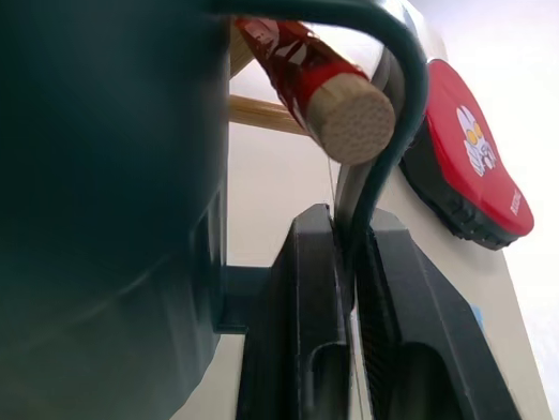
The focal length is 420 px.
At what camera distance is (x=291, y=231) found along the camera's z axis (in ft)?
0.26

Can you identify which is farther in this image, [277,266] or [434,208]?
[434,208]

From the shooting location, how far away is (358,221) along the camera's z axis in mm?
72

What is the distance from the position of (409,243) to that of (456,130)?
0.40 meters

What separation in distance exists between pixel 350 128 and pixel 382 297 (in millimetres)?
26

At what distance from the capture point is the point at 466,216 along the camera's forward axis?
1.394ft

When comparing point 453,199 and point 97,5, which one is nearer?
point 97,5

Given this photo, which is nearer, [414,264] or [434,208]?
[414,264]

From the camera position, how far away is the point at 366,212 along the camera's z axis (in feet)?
0.23

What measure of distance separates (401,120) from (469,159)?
40.2cm

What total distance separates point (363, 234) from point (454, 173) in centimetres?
35.6

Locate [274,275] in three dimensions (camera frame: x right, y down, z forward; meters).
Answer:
(-0.001, 0.011, 0.069)

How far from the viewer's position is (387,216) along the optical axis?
0.08m

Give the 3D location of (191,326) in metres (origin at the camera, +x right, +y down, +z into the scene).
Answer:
(-0.018, 0.024, 0.089)

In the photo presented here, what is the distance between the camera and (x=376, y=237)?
7.3cm

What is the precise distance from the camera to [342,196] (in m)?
0.08

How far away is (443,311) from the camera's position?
0.203 feet

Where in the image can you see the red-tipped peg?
[310,85]
